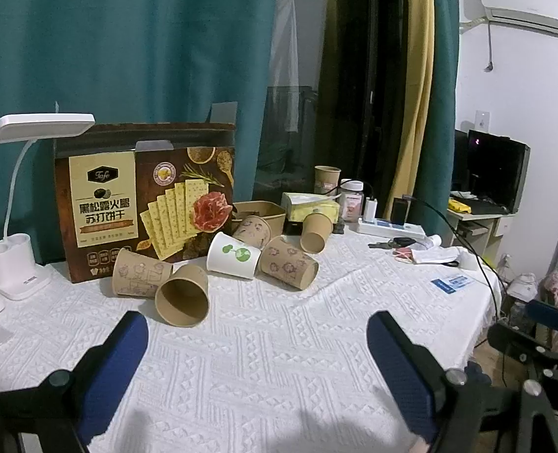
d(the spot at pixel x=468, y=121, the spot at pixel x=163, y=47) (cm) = 213
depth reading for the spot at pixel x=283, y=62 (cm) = 147
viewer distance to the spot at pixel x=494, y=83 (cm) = 161
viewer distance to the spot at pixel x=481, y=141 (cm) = 161
